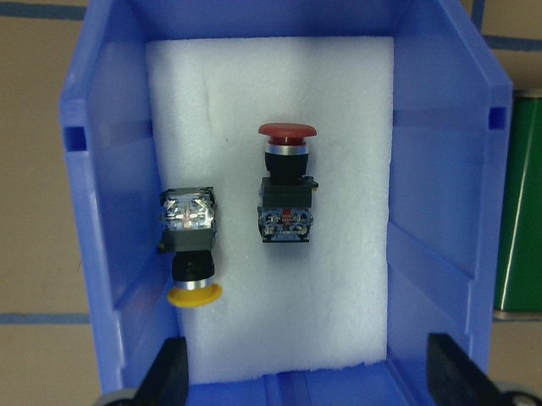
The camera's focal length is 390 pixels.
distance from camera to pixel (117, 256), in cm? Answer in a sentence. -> Along the camera's viewing axis, pixel (117, 256) is 19.3 cm out.
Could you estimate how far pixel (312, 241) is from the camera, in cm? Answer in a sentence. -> Pixel (312, 241) is at a depth of 29.1 cm.
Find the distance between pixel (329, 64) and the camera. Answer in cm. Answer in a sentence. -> Seen from the camera, pixel (329, 64) lies at a depth of 26.7 cm.
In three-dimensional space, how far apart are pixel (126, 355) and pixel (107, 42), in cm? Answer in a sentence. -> From pixel (126, 355) to pixel (107, 42) it is 15.6 cm.
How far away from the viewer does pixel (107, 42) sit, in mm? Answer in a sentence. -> Pixel (107, 42) is at a depth of 191 mm.
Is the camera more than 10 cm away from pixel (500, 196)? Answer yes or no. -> Yes
